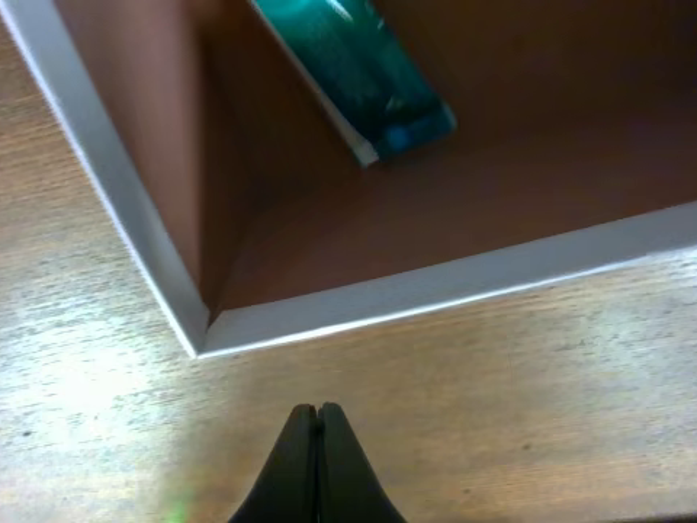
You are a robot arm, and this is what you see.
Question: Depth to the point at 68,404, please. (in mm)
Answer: About 215 mm

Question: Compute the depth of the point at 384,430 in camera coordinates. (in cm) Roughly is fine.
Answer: About 22 cm

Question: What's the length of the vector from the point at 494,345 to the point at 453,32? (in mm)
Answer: About 121 mm

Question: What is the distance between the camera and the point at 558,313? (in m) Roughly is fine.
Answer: About 0.19 m

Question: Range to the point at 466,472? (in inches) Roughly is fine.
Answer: About 9 in

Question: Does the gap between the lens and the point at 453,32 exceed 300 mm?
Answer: No

